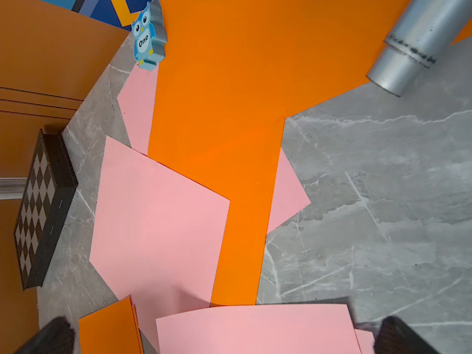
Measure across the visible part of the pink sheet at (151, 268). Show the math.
Physical size: about 20.9 cm
Edge pixels: (141, 329), (168, 168)
Size in pixels = sqrt((168 - 141)^2 + (329 - 168)^2) = 163 px
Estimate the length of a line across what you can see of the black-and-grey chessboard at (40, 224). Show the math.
Physical size: about 33.2 cm
Edge pixels: (24, 288), (62, 141)
Size in pixels = sqrt((62 - 24)^2 + (288 - 141)^2) = 152 px
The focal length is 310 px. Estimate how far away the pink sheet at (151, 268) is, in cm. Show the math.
Depth = focal length * physical size / size in pixels = 310 * 20.9 / 163 = 39.7 cm
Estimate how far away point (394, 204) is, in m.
0.21
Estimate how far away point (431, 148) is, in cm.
19.2
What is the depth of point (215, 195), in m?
0.33
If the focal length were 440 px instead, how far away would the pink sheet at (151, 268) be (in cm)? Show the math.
Depth = focal length * physical size / size in pixels = 440 * 20.9 / 163 = 56.4 cm
